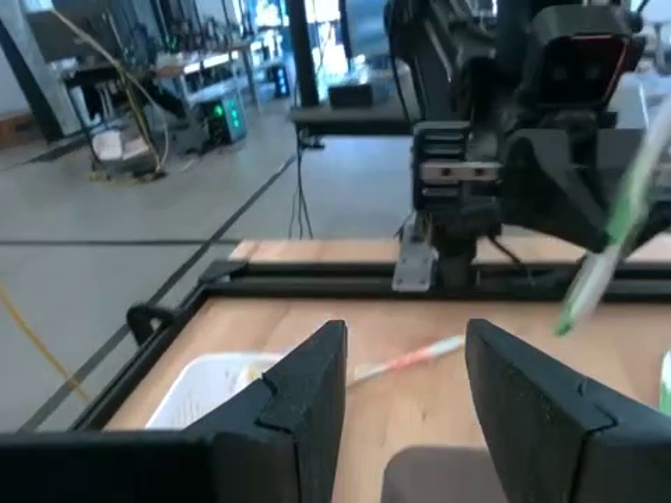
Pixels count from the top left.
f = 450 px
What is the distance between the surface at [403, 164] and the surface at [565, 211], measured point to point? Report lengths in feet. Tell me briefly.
approx 11.0 feet
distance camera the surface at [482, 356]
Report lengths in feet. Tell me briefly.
0.3 feet or so.
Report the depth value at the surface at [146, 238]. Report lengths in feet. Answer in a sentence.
Its depth is about 9.6 feet.
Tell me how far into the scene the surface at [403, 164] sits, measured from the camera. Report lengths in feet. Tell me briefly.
Close to 11.4 feet.
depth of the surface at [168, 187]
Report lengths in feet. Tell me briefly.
12.4 feet.
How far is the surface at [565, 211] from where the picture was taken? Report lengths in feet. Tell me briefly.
Close to 0.7 feet.
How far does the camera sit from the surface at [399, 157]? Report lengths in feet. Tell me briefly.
Maybe 11.9 feet.
